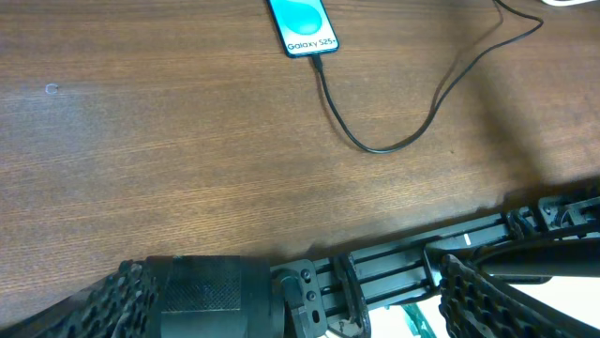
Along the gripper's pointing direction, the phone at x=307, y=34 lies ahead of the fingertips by 370 mm.
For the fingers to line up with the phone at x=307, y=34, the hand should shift 8 mm to the right.
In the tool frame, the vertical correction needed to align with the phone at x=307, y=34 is 56 mm up.
